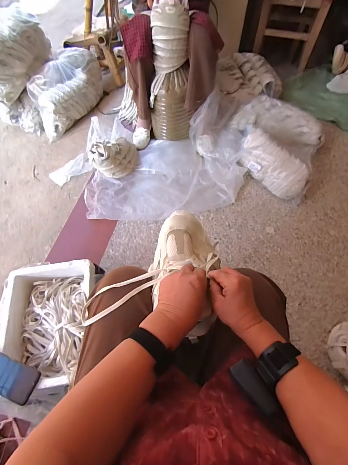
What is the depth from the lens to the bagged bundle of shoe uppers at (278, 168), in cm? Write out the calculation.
Edge pixels: (243, 142), (303, 189)
True size parallel to the image plane ≈ 33.8 cm
Size in pixels = √((303 − 243)² + (189 − 142)²) = 76 px
Focal length ≈ 240 px
Distance = focal length × true size ÷ size in pixels = 240 × 33.8 ÷ 76 = 106.7 cm
